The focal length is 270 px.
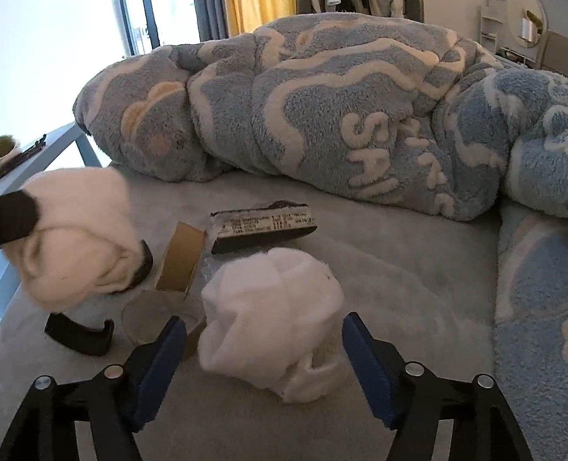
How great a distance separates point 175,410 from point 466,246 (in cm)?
26.0

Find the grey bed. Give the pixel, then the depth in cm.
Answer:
(416, 283), 18.1 cm

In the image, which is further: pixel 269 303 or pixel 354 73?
pixel 354 73

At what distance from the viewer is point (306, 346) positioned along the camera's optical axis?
4.24 inches

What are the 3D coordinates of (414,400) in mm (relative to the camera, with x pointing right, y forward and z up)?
(38, 58, -47)

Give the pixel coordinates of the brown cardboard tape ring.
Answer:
[182,257]

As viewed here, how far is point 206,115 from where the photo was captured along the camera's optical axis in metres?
0.232

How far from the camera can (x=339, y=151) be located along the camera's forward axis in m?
0.220

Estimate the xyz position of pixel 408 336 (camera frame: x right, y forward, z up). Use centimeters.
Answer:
(8.0, 14.6, -6.5)

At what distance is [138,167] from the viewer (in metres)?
0.261

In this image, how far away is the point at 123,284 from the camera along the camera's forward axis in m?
0.097

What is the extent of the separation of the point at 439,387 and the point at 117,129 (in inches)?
12.00

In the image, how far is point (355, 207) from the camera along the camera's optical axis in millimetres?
246

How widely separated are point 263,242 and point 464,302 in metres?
0.160

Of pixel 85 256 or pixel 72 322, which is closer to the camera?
pixel 85 256

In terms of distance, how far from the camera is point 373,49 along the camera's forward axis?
0.219 meters

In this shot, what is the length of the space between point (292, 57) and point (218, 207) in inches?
7.01

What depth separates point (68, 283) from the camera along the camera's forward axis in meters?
0.075

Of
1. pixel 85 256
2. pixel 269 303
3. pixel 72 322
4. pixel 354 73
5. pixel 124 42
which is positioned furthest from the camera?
pixel 124 42
